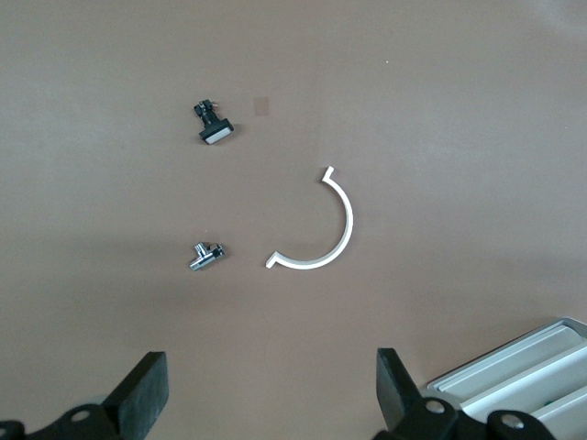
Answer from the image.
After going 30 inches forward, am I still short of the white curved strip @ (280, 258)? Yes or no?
No.

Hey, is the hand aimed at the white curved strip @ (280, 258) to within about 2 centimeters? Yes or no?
No.

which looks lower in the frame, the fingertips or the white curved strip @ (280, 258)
The fingertips.

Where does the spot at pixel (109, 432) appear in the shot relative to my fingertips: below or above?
Below.

